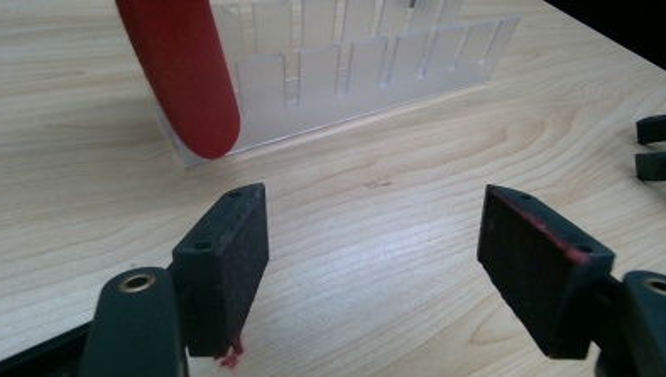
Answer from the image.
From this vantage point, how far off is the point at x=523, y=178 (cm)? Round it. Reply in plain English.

From the viewpoint of this photo, the point at x=523, y=178 is 33 cm away.

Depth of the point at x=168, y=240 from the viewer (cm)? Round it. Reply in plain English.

The point at x=168, y=240 has a depth from the camera of 23 cm.

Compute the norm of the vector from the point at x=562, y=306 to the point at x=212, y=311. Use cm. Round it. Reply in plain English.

The point at x=562, y=306 and the point at x=212, y=311 are 7 cm apart.

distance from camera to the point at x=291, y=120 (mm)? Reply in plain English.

The point at x=291, y=120 lies at roughly 303 mm from the camera.

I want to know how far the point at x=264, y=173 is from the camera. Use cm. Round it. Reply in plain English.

The estimated depth of the point at x=264, y=173 from the camera is 29 cm.

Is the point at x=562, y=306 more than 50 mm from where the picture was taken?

yes

